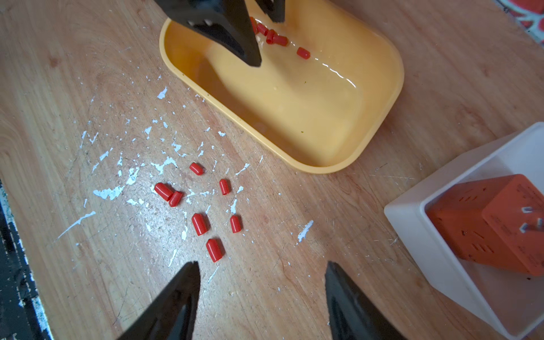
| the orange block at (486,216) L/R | right |
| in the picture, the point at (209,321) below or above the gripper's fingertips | below |
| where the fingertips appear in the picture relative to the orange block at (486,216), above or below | below |
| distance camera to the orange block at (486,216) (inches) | 6 |
